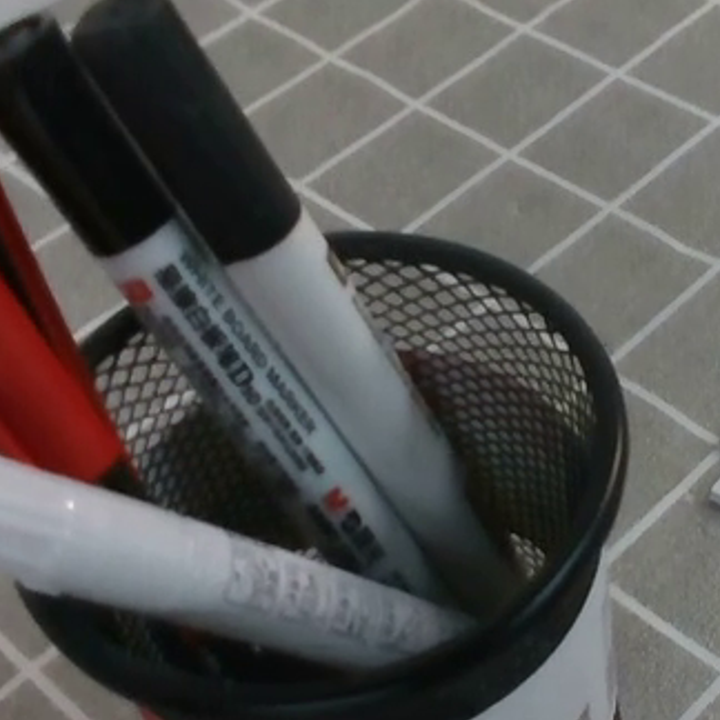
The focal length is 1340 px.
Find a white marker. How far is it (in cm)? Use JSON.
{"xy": [72, 538], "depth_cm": 17.2}
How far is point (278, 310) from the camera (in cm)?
20.7
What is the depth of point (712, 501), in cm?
30.9
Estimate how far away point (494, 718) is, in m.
0.197
